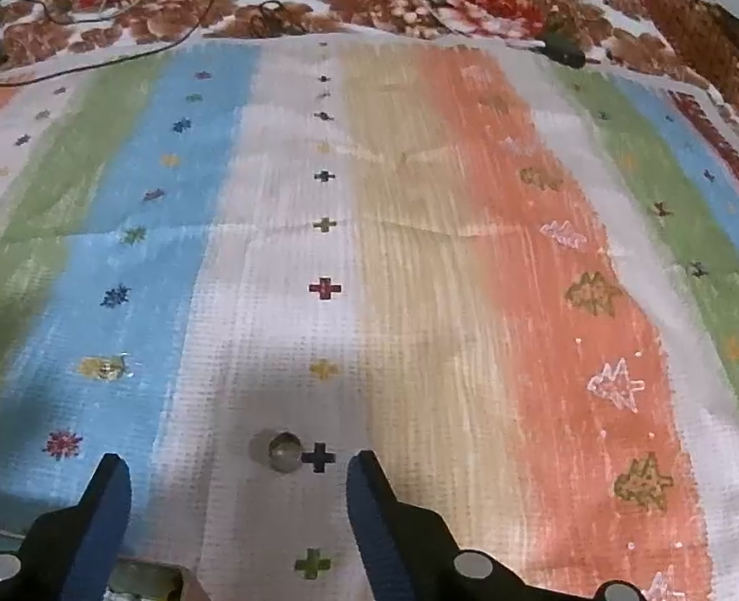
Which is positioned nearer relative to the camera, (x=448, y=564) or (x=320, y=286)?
(x=448, y=564)

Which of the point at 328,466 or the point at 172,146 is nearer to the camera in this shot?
the point at 328,466

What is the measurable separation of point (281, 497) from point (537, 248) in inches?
10.01

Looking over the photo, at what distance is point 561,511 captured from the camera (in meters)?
0.24

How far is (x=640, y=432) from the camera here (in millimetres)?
280

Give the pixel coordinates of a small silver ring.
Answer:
(281, 448)

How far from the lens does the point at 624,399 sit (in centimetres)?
29.5

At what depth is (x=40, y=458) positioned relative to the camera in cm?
23.4

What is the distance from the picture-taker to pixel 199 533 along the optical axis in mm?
221

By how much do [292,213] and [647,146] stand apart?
43.3 centimetres

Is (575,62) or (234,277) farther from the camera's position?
(575,62)

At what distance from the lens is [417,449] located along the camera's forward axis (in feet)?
0.86

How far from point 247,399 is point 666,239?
1.265 feet

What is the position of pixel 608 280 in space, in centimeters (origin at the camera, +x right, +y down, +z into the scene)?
(18.2, -1.8, 36.3)

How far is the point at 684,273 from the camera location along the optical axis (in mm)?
388

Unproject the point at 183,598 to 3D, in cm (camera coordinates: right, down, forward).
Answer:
(-5.6, 9.7, 14.2)

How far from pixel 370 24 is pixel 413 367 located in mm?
587

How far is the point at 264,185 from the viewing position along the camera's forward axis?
0.41 metres
